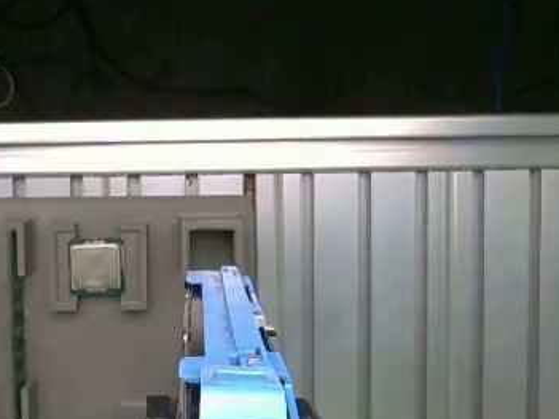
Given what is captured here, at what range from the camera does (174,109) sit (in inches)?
48.70

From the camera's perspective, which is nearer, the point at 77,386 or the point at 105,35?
the point at 77,386

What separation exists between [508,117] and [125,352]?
31.1 centimetres

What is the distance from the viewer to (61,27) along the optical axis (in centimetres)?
119.7

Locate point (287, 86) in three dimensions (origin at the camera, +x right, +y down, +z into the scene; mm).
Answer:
(14, -246, 1265)

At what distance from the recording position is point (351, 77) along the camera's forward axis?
1.281 metres

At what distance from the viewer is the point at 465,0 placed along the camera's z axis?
51.19 inches

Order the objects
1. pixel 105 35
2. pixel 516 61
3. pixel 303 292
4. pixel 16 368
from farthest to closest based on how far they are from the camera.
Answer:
1. pixel 516 61
2. pixel 105 35
3. pixel 303 292
4. pixel 16 368

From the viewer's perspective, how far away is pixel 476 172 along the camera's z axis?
18.12 inches

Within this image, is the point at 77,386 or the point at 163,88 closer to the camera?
the point at 77,386

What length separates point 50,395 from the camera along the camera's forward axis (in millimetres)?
423

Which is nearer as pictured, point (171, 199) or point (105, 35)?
point (171, 199)

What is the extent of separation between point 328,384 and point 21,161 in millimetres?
266

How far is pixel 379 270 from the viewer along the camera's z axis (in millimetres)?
456

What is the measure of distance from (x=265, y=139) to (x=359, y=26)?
0.912m

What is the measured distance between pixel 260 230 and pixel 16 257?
0.166m

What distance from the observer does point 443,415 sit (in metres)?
0.472

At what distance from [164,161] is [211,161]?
1.26 inches

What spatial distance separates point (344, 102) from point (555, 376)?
87.2 centimetres

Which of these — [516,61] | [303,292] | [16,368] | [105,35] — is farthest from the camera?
[516,61]

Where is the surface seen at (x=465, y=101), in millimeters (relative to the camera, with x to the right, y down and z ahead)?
(372, -220, 1318)

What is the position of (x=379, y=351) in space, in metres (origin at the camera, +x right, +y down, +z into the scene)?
(0.069, 0.100, 0.461)

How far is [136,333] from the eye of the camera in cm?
42.6
